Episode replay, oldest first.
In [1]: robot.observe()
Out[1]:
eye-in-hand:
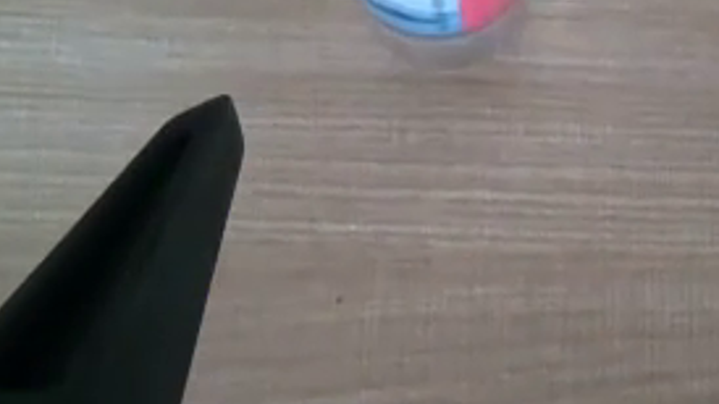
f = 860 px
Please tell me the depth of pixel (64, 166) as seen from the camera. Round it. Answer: Depth: 33cm.
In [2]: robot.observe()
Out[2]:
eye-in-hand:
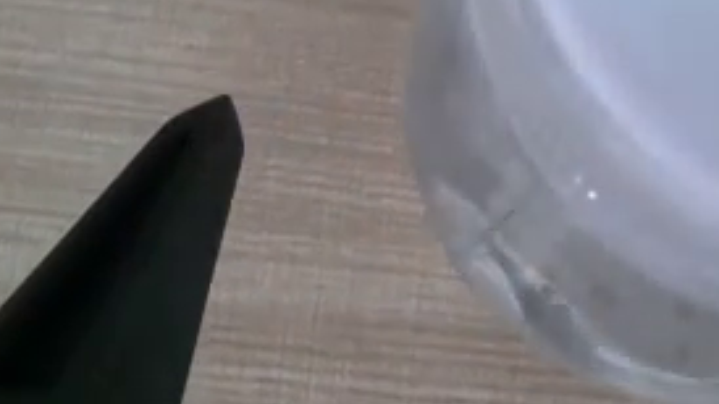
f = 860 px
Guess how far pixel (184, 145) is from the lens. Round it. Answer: It's 11cm away.
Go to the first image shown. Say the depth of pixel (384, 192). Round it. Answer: About 32cm from the camera.
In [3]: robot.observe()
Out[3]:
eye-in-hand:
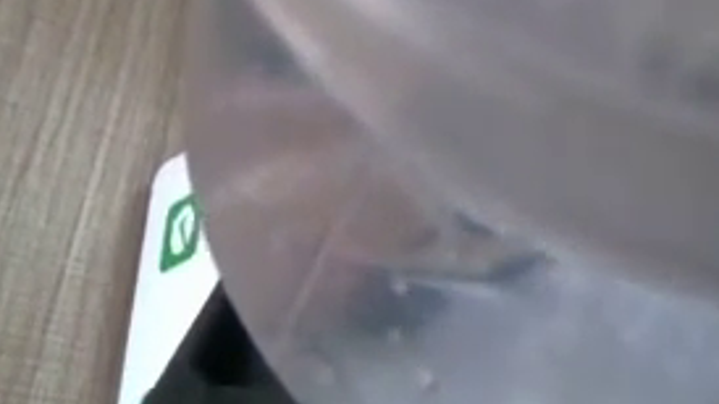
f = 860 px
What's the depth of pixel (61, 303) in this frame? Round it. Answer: 21cm, roughly.
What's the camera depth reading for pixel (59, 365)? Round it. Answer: About 20cm.
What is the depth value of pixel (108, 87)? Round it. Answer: I'd estimate 23cm.
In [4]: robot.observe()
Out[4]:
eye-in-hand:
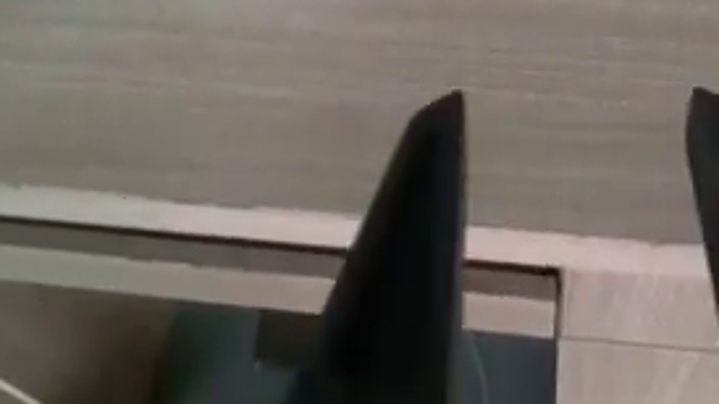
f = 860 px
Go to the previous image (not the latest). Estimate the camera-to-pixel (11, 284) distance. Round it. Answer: Pixel (11, 284) sits about 20cm away.
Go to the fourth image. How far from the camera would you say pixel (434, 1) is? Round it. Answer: Roughly 41cm from the viewpoint.
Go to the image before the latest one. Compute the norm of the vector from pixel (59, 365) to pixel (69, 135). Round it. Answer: Looks like 6cm.
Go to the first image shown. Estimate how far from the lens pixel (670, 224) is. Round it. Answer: Looks like 30cm.
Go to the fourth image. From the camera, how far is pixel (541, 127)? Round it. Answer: 36cm, roughly.
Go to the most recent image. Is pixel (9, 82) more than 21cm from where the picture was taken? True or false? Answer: True
